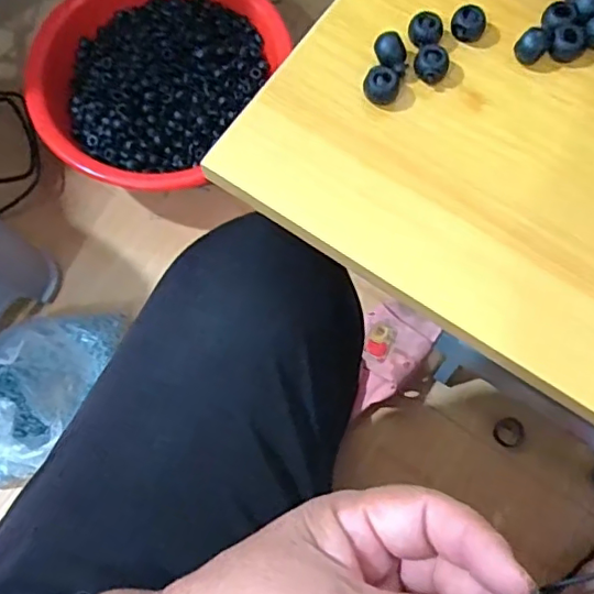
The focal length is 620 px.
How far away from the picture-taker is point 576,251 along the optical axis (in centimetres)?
28.8

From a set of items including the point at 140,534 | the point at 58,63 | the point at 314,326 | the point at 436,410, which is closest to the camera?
the point at 140,534

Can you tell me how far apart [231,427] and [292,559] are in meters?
0.140

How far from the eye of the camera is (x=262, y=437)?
0.332 m

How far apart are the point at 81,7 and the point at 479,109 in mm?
698

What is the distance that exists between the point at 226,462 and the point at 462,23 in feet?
0.847

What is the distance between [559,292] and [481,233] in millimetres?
45

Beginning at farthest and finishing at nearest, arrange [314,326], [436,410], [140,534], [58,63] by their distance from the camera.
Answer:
[58,63] → [436,410] → [314,326] → [140,534]

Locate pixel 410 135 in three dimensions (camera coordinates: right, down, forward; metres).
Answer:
(0.057, -0.081, 0.313)

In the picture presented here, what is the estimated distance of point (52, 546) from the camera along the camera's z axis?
0.308 meters

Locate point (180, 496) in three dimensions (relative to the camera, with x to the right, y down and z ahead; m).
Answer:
(-0.060, 0.103, 0.315)

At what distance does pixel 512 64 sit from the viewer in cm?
32.1

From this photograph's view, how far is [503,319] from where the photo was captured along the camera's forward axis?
11.04 inches

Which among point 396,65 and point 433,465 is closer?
point 396,65

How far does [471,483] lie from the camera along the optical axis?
2.504 ft

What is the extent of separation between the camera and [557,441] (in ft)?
2.386

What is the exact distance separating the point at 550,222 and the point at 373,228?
84mm

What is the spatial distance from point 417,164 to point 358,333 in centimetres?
14.5

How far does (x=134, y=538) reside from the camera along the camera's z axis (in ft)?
1.006

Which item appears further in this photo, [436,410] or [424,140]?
[436,410]

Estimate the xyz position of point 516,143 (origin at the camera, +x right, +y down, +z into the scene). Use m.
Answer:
(0.108, -0.076, 0.305)

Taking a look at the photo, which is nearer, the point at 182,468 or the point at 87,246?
the point at 182,468

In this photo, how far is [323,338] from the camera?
1.206 ft
